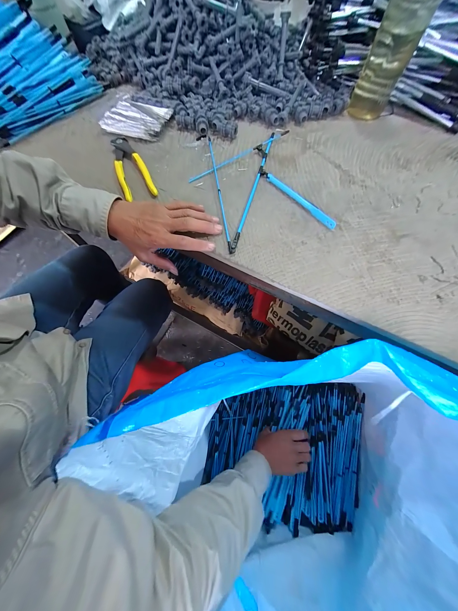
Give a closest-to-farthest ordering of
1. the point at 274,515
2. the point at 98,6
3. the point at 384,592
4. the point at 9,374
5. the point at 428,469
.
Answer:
1. the point at 9,374
2. the point at 384,592
3. the point at 428,469
4. the point at 274,515
5. the point at 98,6

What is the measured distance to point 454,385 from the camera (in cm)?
18.6

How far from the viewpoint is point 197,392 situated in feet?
0.68

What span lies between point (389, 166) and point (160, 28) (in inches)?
21.70

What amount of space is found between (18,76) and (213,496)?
2.704 ft

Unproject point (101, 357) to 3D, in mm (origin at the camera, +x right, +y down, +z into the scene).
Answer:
(-265, 108, 422)

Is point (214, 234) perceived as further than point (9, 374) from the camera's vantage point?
Yes

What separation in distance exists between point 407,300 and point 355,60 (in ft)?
1.54

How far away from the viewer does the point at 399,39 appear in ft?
1.06

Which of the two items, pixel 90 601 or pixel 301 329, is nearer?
pixel 90 601

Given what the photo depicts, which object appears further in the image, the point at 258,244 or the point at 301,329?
the point at 301,329

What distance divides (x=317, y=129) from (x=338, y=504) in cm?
77.8

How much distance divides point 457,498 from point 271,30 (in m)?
0.81

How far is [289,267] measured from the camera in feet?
0.91

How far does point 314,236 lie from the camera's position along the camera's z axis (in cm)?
29.5

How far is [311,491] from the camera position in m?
0.45

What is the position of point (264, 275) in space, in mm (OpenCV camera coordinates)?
(48, -40, 273)

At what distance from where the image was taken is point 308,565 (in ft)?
1.16

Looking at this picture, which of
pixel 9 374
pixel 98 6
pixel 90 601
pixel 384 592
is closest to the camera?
pixel 90 601

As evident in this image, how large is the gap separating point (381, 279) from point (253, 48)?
0.52 m

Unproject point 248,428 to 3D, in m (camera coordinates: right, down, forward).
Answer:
(0.051, 0.318, 0.525)

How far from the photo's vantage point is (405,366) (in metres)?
0.20

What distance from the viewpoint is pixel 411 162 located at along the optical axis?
0.35 metres
